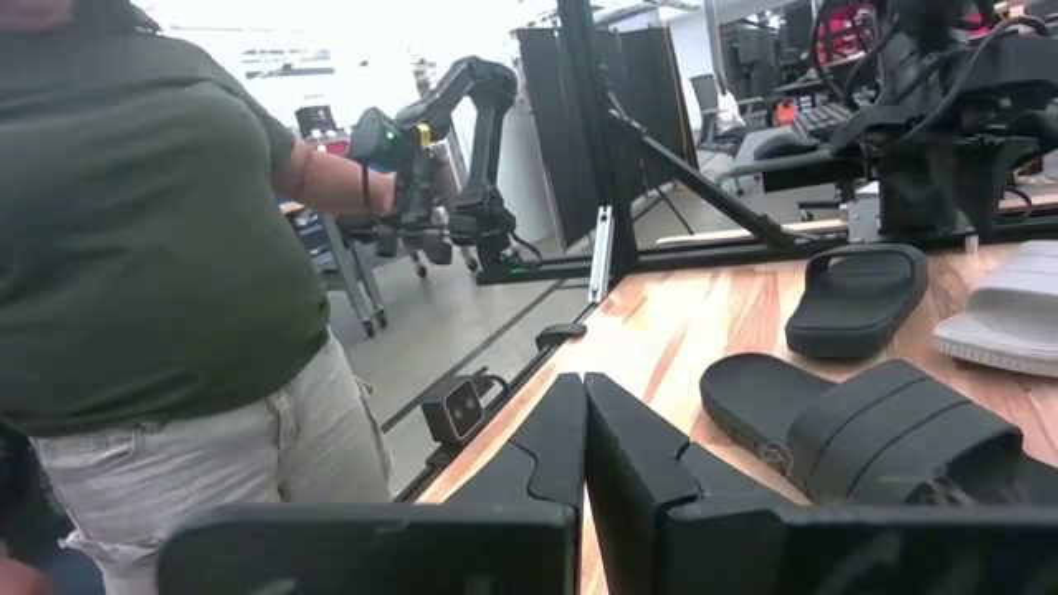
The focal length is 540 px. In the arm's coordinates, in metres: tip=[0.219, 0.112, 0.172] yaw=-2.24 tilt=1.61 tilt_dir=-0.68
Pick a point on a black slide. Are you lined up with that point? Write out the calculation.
Black slide: pixel (880, 438)
Going straight down, the gripper lands: below the image
Gap right in the image ≈ 0.149 m
Gap up in the image ≈ 0.147 m
Image right, in the arm's axes = (cos(yaw), sin(yaw)) = (cos(-2.24), sin(-2.24)) = (-0.620, -0.784)
Image up, in the arm's axes = (-sin(yaw), cos(yaw)) = (0.784, -0.620)
Move = gap right × image right + gap up × image up = 0.149 × (-0.620, -0.784) + 0.147 × (0.784, -0.620) = (0.023, -0.208) m
Target = tip + move = (0.219, 0.112) + (0.023, -0.208) = (0.242, -0.096) m
Length of the move = √(0.023² + (-0.208)²) = 0.209 m
Lined up (within 0.02 m)? 0.209 ≥ 0.02, so no
